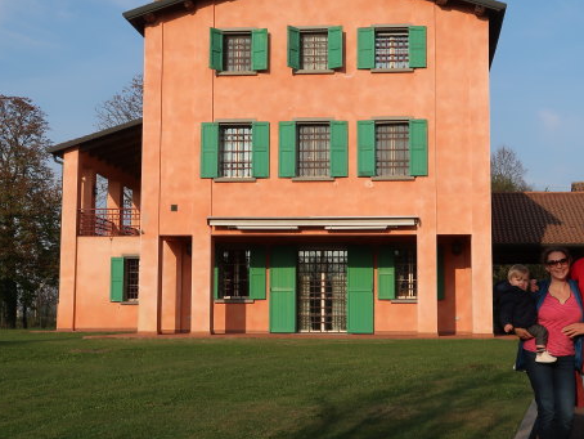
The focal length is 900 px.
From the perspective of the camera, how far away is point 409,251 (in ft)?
81.3

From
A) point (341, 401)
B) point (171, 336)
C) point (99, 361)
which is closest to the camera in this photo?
point (341, 401)

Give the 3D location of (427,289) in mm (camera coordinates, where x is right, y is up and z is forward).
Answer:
(3501, -1791, 23128)

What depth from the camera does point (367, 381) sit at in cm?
1150

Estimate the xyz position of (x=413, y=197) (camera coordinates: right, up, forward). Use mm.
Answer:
(3148, 566, 23163)

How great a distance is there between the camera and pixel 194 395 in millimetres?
10247

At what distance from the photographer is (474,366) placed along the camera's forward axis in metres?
13.6

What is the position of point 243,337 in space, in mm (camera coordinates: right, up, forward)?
(-1193, -2930, 22389)

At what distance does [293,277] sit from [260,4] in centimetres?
752

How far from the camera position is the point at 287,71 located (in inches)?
945

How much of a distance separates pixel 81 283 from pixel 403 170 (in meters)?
10.3

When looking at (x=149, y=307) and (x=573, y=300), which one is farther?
(x=149, y=307)

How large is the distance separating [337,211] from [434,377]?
38.1ft

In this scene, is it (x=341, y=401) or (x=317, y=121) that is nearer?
(x=341, y=401)

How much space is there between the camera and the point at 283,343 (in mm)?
20182

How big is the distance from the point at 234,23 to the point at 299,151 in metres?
3.94

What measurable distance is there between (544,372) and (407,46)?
18.2 m

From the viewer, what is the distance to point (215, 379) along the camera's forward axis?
12.0 m

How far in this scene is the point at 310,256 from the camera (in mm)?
25162

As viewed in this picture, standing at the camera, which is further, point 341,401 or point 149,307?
point 149,307

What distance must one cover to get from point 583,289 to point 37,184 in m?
36.9

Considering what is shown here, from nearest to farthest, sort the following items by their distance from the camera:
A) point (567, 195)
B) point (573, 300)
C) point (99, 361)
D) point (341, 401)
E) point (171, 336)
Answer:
point (573, 300)
point (341, 401)
point (99, 361)
point (171, 336)
point (567, 195)

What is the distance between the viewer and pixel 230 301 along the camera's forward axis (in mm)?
25122
